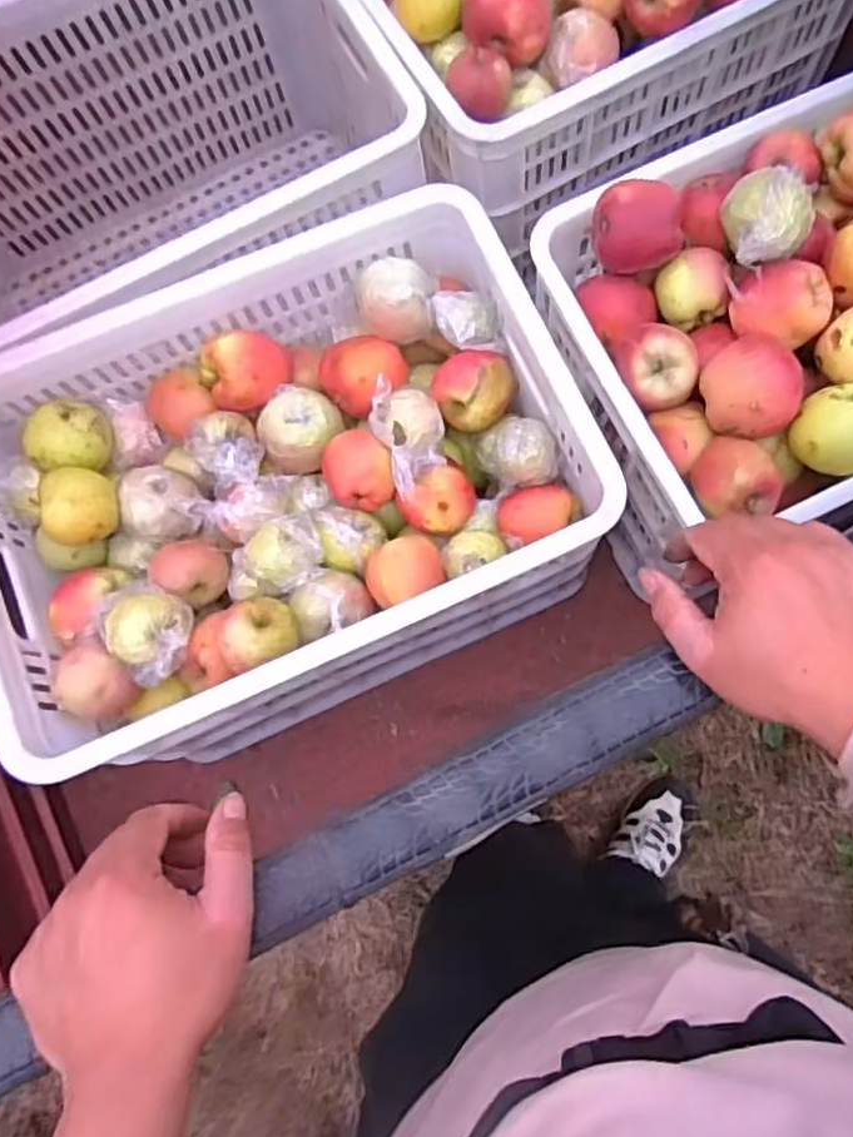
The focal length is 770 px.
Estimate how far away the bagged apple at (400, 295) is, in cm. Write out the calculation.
Opposite edges: (396, 256), (396, 344)
Physical span ≈ 8.2 cm
Span in the image = 344 − 256 = 88 px
Distance = focal length × physical span ÷ span in the image = 770 × 8.2 ÷ 88 = 71.7 cm
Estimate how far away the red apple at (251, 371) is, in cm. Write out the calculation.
Opposite edges: (198, 370), (292, 370)
Physical span ≈ 8.7 cm
Span in the image = 292 − 198 = 94 px
Distance = focal length × physical span ÷ span in the image = 770 × 8.7 ÷ 94 = 71.3 cm
